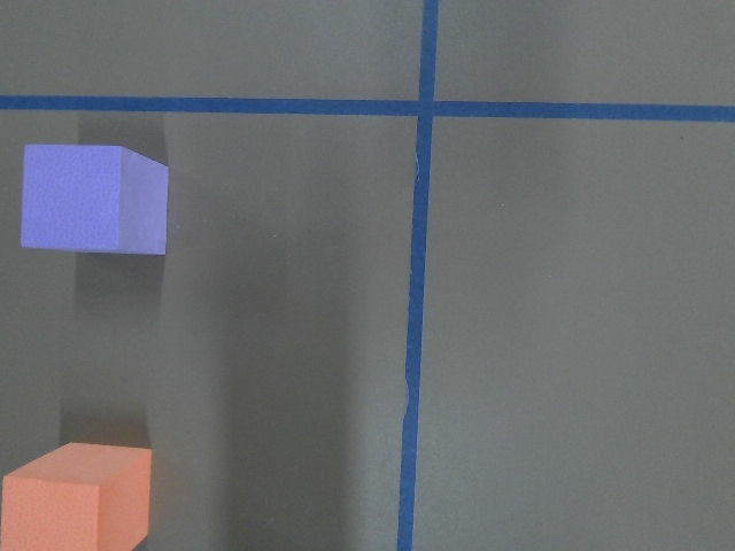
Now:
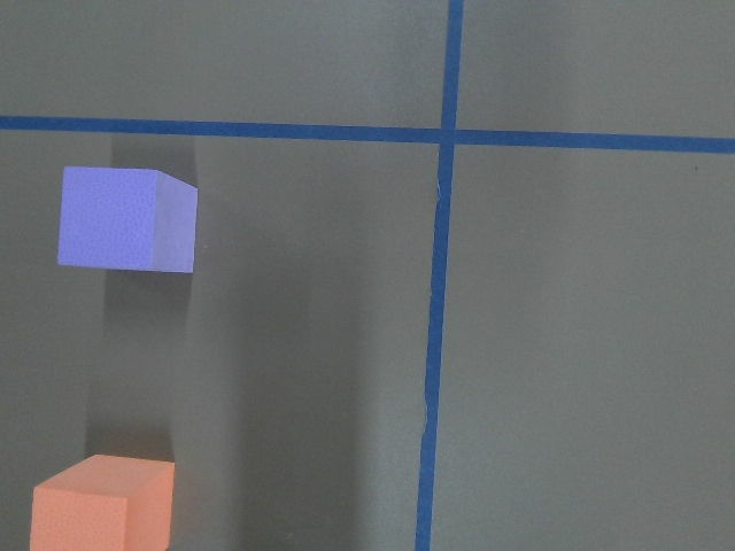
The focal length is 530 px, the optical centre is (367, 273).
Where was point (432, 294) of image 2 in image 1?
[412, 272]
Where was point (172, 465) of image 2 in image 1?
[149, 452]
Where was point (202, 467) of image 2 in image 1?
[180, 453]
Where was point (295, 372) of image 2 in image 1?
[273, 355]
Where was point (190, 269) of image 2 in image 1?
[162, 250]
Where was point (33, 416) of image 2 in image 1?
[6, 404]
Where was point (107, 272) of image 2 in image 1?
[77, 255]
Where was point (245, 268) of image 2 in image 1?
[219, 248]
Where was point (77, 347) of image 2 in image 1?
[48, 333]
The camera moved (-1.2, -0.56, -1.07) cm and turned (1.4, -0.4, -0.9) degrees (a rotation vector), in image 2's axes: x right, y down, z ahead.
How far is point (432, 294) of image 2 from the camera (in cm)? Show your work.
Same point in image 1: (412, 272)
Lens distortion: small
Corrected for the turn = (412, 272) rotated by (-1.4, 0.4, 0.9) degrees = (416, 286)
Shift in x = 416 - 432 = -16 px
Pixels from centre = 416 - 367 = 49 px
Depth = (focal length * move right - pixels from centre * move ahead) / shift = (530 * (-1.2) - 49 * (-1.07)) / (-16) = (-636 - (-52.43)) / (-16) = -583.57 / (-16) = 36.5 cm
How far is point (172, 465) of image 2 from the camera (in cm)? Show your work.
Same point in image 1: (149, 452)
Lens distortion: small
Corrected for the turn = (149, 452) rotated by (-1.4, 0.4, 0.9) degrees = (149, 463)
Shift in x = 149 - 172 = -23 px
Pixels from centre = 149 - 367 = -218 px
Depth = (focal length * move right - pixels from centre * move ahead) / shift = (530 * (-1.2) - (-218) * (-1.07)) / (-23) = (-636 - 233.26) / (-23) = -869.26 / (-23) = 37.8 cm
